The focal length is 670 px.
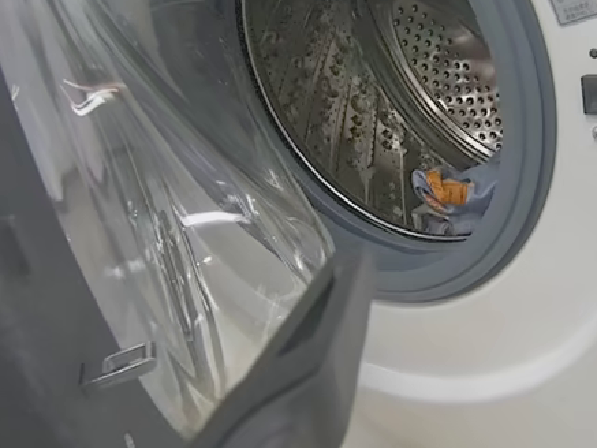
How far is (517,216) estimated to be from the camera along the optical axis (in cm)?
39.1

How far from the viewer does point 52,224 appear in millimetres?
208

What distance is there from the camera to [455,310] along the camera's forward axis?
0.476m

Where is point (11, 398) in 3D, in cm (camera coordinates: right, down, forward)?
(-6.7, 4.2, 18.7)

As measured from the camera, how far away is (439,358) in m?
0.506

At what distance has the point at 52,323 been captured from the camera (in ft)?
0.648

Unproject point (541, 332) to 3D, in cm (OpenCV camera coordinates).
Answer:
(15.4, 7.2, 42.3)

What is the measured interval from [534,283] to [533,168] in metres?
0.084

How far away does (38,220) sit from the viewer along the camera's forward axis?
203 millimetres

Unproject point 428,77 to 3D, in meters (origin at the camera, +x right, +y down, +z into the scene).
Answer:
(0.150, -0.178, 0.809)

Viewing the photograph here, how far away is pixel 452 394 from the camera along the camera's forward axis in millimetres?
496

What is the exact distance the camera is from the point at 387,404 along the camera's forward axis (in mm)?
550

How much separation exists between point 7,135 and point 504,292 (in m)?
0.318

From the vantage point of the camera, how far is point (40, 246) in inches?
7.92

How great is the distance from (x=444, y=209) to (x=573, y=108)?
191 mm
